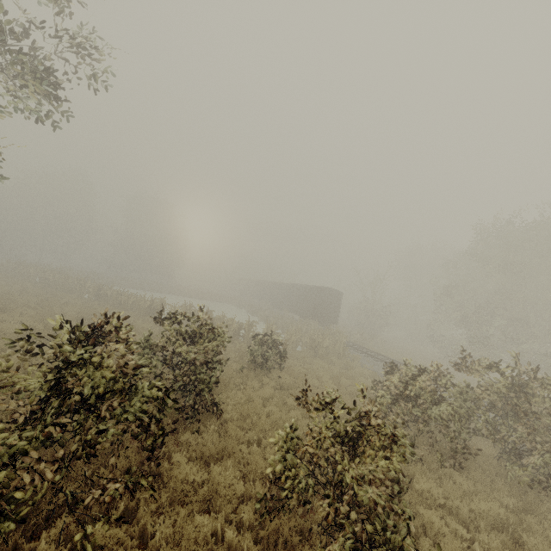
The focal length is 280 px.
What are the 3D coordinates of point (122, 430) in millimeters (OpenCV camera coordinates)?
(-2594, 2637, 4676)

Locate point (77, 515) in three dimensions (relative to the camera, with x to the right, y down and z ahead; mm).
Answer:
(-2974, 3593, 4129)

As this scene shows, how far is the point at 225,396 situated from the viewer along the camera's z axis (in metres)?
9.34

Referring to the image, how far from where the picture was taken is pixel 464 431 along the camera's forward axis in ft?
25.5

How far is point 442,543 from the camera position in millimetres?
4910

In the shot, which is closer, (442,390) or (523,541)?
(523,541)

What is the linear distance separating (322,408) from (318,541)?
1.92 m

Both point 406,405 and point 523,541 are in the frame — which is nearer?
point 523,541

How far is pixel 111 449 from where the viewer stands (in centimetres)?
562

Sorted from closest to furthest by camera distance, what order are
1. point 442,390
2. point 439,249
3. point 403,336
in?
point 442,390 < point 439,249 < point 403,336

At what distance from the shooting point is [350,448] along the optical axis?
15.5ft

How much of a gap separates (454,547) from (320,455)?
2.88m

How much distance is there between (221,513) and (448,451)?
6.95 meters

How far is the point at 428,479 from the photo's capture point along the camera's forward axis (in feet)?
22.1

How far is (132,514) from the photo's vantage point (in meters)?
4.61

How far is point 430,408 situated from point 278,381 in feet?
19.4

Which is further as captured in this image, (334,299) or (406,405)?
(334,299)

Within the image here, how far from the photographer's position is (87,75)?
677 centimetres

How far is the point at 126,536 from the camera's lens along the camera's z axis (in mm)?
4168

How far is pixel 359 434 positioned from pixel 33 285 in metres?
29.1

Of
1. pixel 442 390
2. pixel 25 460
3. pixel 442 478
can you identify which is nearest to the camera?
pixel 25 460

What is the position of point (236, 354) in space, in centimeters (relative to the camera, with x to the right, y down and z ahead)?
(-215, 432, 1510)
